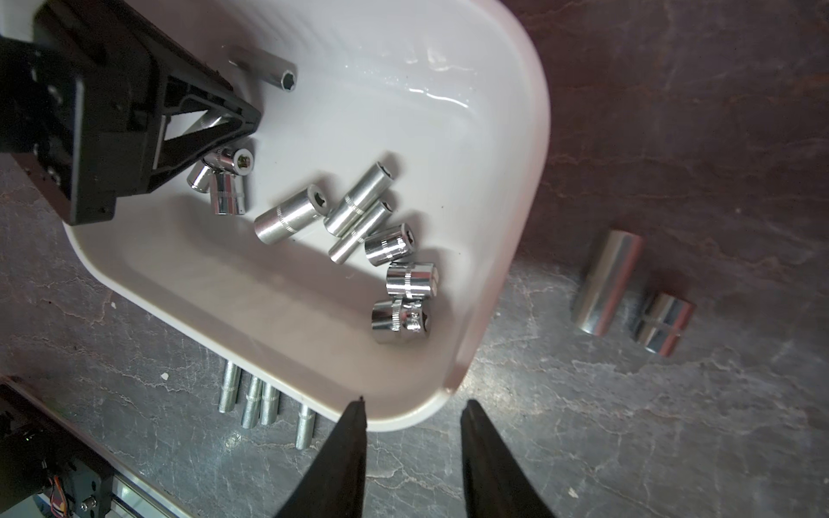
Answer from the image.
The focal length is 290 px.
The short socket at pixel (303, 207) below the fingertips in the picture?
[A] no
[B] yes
[A] no
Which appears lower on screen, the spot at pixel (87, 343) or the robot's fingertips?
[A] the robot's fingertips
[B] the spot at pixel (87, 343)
[A] the robot's fingertips
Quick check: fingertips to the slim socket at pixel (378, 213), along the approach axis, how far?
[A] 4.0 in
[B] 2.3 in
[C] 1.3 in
[A] 4.0 in
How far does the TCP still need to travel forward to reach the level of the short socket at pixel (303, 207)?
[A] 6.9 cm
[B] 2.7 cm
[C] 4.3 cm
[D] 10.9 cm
[D] 10.9 cm
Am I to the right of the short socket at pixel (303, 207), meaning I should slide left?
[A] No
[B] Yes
[B] Yes
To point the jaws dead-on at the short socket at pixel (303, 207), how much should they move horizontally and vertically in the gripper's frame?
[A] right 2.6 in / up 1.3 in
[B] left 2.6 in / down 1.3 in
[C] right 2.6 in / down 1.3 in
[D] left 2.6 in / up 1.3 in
[D] left 2.6 in / up 1.3 in
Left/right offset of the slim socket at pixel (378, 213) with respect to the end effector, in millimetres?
left 19 mm
